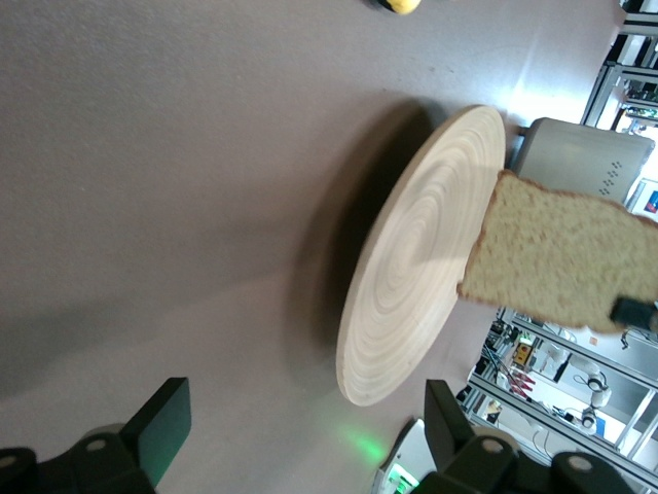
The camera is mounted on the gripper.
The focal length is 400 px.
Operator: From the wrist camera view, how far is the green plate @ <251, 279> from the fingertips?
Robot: I can't spot any green plate.
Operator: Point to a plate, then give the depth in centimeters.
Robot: <411, 278>, 43.5 centimetres
